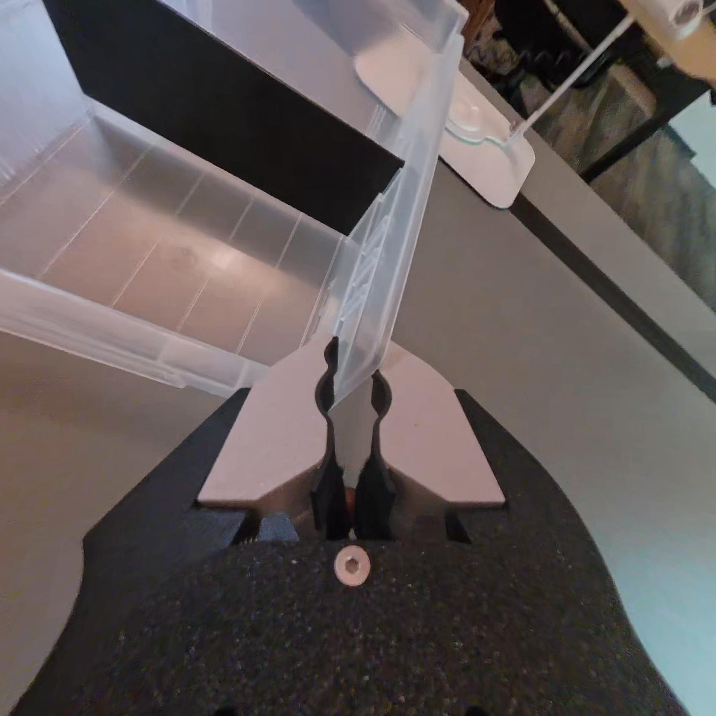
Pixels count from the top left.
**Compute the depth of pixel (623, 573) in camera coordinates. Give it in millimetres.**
Pixel (623, 573) sits about 249 mm away.

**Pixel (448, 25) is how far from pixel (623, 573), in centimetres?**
My estimate is 54 cm.

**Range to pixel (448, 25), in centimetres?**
Its depth is about 31 cm.

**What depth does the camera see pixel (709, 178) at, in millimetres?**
The camera is 3150 mm from pixel (709, 178).

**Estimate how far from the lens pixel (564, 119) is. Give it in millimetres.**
The depth is 2259 mm.

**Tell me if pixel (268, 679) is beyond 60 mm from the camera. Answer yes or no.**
No

